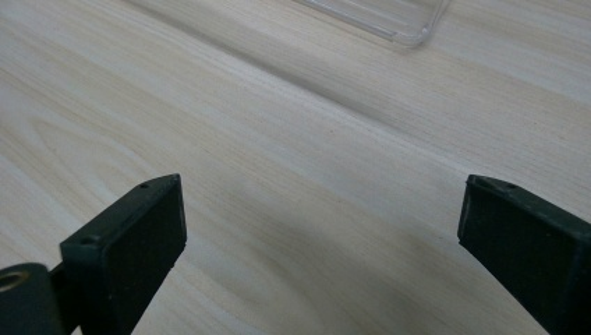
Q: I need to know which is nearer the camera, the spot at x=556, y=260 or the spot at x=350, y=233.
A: the spot at x=556, y=260
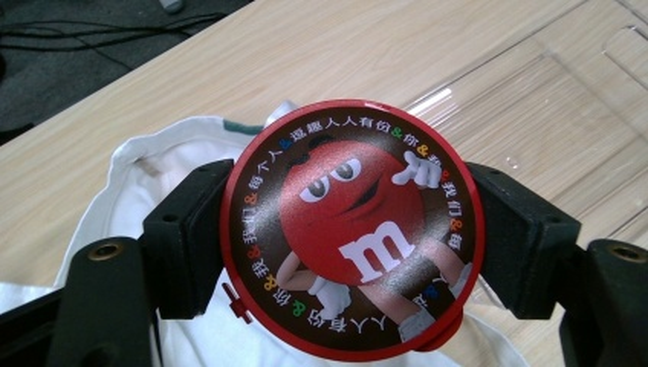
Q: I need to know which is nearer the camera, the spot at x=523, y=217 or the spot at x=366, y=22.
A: the spot at x=523, y=217
